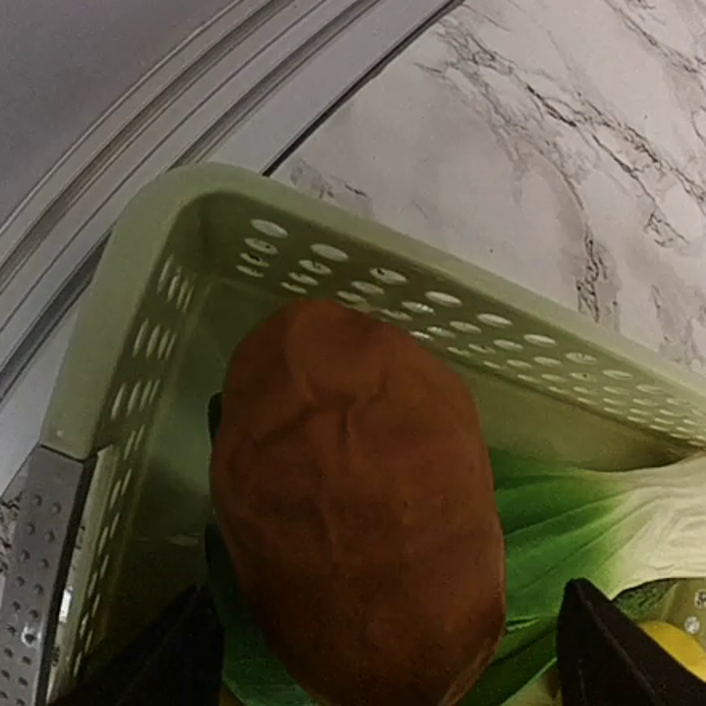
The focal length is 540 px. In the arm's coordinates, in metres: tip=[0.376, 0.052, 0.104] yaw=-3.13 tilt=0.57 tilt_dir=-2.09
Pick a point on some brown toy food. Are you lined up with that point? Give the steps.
Brown toy food: pixel (357, 530)
Going straight down, the gripper lands at: (388, 613)
Offset right in the picture ≈ -0.006 m
Offset up in the picture ≈ 0.017 m
Picture right, in the arm's axes = (cos(yaw), sin(yaw)) = (cos(-3.13), sin(-3.13)) = (-1.000, -0.012)
Picture up, in the arm's axes = (-sin(yaw), cos(yaw)) = (0.012, -1.000)
Move = offset right × picture right + offset up × picture up = -0.006 × (-1.000, -0.012) + 0.017 × (0.012, -1.000) = (0.006, -0.017) m
New position = tip + move = (0.376, 0.052) + (0.006, -0.017) = (0.382, 0.035) m
Distance to move = √(0.006² + (-0.017)²) = 0.018 m
Lined up (within 0.02 m)? 0.018 < 0.02, so yes
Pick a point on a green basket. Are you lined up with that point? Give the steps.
Green basket: pixel (325, 266)
Going straight down, the gripper lands at: (388, 613)
Offset right in the picture ≈ -0.003 m
Offset up in the picture ≈ 0.072 m
Picture right, in the arm's axes = (cos(yaw), sin(yaw)) = (cos(-3.13), sin(-3.13)) = (-1.000, -0.012)
Picture up, in the arm's axes = (-sin(yaw), cos(yaw)) = (0.012, -1.000)
Move = offset right × picture right + offset up × picture up = -0.003 × (-1.000, -0.012) + 0.072 × (0.012, -1.000) = (0.004, -0.072) m
New position = tip + move = (0.376, 0.052) + (0.004, -0.072) = (0.380, -0.020) m
Distance to move = √(0.004² + (-0.072)²) = 0.072 m
Lined up (within 0.02 m)? 0.072 ≥ 0.02, so no
